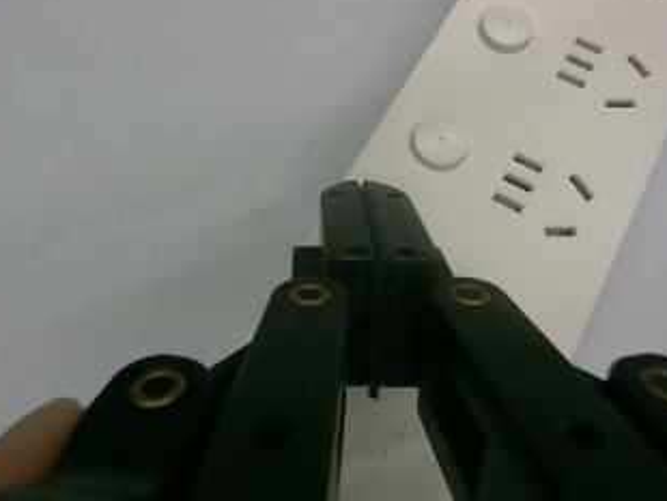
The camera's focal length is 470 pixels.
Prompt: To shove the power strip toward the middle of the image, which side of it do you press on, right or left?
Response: right

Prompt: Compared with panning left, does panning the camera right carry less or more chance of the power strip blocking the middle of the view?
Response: more

